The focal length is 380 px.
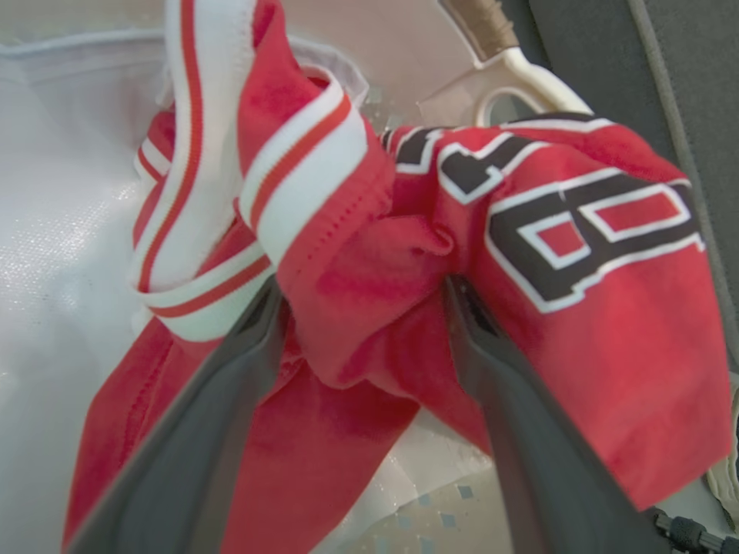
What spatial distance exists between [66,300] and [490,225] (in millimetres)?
160

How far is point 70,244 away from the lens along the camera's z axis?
0.470 feet

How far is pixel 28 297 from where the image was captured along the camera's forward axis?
13.7 centimetres

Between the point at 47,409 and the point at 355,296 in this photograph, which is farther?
the point at 47,409

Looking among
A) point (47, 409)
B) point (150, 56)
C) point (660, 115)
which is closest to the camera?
point (150, 56)

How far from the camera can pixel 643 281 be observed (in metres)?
0.09

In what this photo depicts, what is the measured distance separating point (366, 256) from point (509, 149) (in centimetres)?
4.2

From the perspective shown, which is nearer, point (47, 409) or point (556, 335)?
point (556, 335)

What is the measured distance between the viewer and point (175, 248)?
97 mm

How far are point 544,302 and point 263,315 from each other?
2.50 inches

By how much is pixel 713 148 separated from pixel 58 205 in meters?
0.35

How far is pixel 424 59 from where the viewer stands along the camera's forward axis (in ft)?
0.39

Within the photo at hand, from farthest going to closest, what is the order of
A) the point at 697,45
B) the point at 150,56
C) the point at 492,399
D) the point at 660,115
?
the point at 660,115 > the point at 697,45 > the point at 150,56 > the point at 492,399

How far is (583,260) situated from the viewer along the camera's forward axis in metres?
0.08

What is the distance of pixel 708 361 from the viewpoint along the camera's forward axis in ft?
0.31

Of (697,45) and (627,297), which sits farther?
(697,45)

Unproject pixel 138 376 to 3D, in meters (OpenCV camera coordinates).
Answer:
(-0.081, 0.035, 0.129)

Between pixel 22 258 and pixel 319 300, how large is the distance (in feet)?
0.42

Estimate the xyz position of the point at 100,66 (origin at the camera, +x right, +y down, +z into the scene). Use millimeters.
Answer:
(-81, -63, 106)

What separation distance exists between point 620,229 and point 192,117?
0.10m

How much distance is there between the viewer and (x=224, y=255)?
0.10m

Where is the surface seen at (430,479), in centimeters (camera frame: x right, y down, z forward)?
(2.8, 9.2, 17.4)

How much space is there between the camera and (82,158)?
0.425 ft
